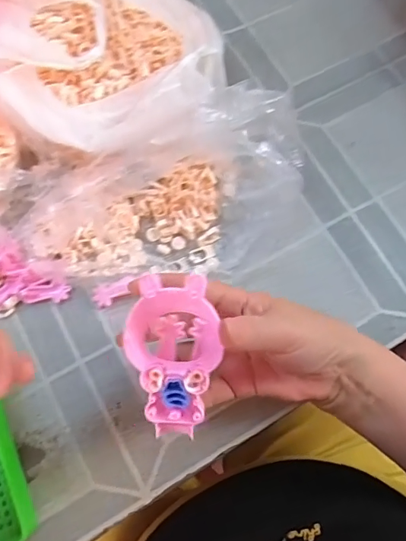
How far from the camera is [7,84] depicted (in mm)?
349

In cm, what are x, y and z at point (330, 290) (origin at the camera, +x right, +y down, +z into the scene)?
(11.6, 1.8, 39.3)

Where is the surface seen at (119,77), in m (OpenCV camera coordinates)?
(-0.075, -0.175, 0.390)

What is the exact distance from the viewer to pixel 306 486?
382 millimetres

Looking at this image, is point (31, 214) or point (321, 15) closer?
point (31, 214)

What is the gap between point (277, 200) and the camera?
393 millimetres

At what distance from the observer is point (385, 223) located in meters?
0.407

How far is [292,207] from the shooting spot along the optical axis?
0.399m

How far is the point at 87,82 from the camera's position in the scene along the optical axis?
385mm

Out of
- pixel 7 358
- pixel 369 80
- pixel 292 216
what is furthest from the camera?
pixel 369 80

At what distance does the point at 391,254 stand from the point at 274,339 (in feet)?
0.620

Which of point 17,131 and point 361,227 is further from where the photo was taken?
point 361,227

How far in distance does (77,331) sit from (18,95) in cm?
20.1

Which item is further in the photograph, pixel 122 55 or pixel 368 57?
pixel 368 57

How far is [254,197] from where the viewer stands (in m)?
0.390

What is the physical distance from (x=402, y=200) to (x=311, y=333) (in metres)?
0.199

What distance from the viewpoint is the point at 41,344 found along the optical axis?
366mm

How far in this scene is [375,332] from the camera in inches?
14.80

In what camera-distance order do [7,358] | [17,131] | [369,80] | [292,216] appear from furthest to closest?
[369,80] > [292,216] > [17,131] > [7,358]

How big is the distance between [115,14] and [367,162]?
272mm

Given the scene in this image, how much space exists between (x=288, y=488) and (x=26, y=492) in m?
0.220

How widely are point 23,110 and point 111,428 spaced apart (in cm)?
26.9

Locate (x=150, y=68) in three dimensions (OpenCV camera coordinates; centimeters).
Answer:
(-4.7, -18.4, 39.3)
